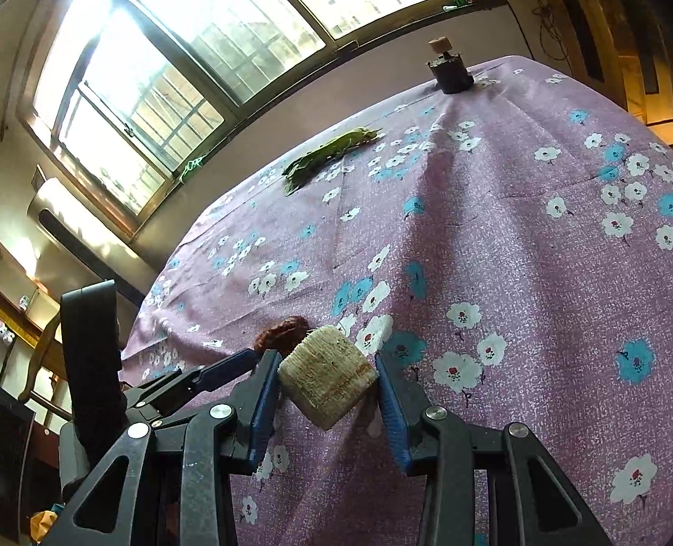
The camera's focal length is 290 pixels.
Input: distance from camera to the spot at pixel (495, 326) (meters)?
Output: 0.135 meters
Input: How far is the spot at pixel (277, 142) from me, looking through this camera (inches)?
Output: 47.7 inches
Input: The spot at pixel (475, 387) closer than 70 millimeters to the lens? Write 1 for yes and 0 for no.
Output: 0
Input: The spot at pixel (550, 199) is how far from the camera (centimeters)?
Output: 15.8 centimeters
